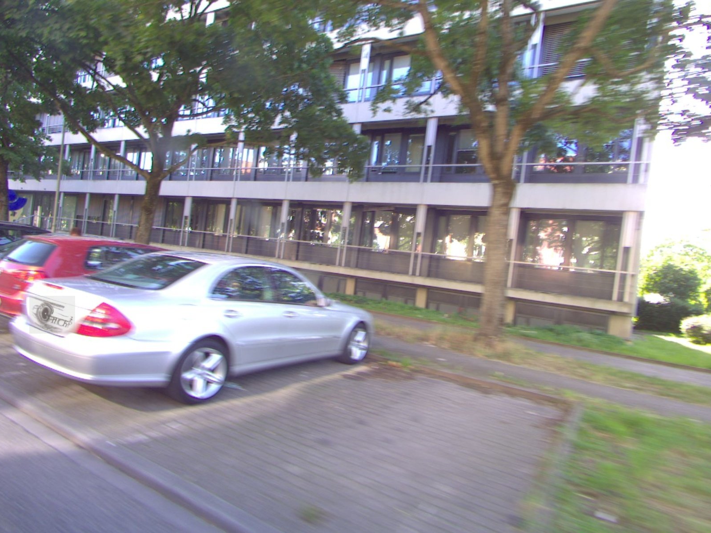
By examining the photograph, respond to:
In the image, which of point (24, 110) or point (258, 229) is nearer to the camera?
point (24, 110)

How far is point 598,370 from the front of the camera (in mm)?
7475

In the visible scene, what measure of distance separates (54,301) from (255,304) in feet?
6.01

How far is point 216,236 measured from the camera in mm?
26555

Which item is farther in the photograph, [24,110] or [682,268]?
[682,268]

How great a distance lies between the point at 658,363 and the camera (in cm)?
964

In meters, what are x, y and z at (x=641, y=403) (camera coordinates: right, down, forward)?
(3.90, 1.81, 5.88)

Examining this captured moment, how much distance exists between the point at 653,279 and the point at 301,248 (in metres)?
20.9

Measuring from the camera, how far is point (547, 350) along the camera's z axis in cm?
978

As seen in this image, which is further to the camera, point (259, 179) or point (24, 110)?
point (259, 179)

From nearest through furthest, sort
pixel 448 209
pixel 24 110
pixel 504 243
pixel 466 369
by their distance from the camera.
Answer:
pixel 466 369
pixel 504 243
pixel 24 110
pixel 448 209

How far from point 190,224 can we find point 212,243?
18.5 ft

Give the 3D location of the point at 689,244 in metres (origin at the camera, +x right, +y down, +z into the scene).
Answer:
(33.96, -2.12, 44.13)

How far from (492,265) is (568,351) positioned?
3.21 metres

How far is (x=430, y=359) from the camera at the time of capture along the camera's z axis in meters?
7.20

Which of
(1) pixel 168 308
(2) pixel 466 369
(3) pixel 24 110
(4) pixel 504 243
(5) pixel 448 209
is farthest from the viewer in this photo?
(5) pixel 448 209

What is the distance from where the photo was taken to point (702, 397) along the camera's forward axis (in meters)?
6.46

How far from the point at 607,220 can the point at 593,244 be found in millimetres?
1000

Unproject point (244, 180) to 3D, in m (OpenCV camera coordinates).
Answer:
(-6.42, -4.80, 25.64)

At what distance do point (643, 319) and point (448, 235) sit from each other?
494 inches

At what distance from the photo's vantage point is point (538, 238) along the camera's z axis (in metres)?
17.1

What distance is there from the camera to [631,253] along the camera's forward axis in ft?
46.9

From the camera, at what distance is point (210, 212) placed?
27413mm
